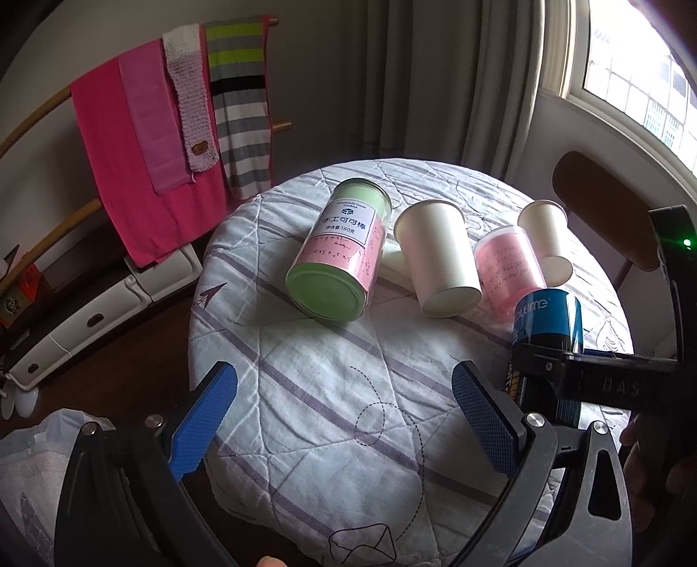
**Question:** Do you see a quilted cloth anywhere? Reply YES or NO.
**Answer:** YES.

